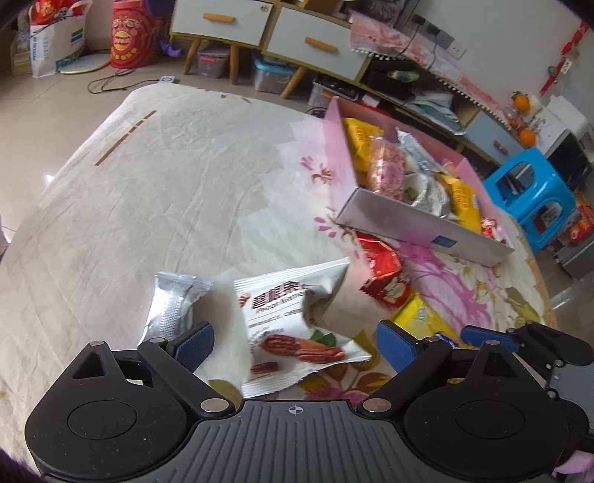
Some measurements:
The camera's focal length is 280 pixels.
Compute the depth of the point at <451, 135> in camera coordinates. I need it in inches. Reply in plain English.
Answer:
The estimated depth of the point at <451, 135> from the camera is 40.1 in.
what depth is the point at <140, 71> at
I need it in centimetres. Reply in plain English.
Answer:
Measured from the camera, the point at <140, 71> is 84.2 cm away.
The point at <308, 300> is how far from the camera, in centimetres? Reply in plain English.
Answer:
The point at <308, 300> sits 15.1 cm from the camera.
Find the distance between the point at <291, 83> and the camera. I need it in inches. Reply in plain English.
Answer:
The point at <291, 83> appears at a camera distance of 38.0 in.
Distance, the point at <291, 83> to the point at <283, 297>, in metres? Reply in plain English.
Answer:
A string stretched from the point at <291, 83> to the point at <283, 297> would measure 1.090 m.
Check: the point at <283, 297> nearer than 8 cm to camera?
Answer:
no
